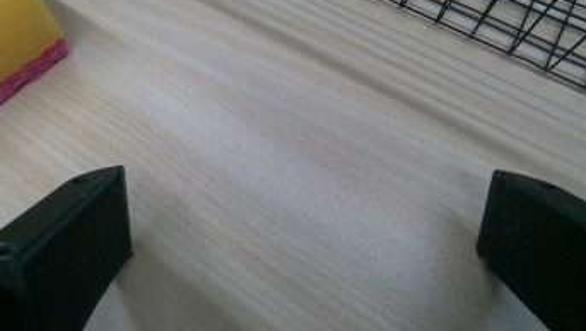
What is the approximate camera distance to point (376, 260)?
98mm

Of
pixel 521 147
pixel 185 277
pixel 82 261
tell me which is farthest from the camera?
pixel 521 147

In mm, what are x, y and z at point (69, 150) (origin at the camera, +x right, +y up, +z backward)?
(-67, 4, -106)

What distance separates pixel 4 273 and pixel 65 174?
61 millimetres

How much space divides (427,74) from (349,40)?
0.029 metres

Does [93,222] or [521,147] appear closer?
[93,222]

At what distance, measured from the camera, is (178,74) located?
12.0cm

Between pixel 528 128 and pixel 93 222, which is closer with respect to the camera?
pixel 93 222

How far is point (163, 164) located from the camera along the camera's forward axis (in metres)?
0.106

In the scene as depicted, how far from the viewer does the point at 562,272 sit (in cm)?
6.8

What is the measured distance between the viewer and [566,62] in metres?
0.131

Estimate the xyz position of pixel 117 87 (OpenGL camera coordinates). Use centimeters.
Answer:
(-5.8, 2.5, -11.7)

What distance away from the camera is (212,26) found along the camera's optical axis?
13.0 cm

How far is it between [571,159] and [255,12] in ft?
0.365

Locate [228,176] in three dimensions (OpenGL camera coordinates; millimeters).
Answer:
(-19, -3, -106)

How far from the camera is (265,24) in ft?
0.432

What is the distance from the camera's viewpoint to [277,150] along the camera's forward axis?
0.110 metres

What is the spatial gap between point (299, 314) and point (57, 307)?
0.054 metres

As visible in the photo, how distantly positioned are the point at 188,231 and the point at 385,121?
0.067 meters

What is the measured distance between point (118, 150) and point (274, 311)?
0.209 feet

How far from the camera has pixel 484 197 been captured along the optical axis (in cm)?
10.8

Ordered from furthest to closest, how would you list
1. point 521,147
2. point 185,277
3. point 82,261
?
point 521,147 > point 185,277 > point 82,261

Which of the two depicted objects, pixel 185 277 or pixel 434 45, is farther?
pixel 434 45
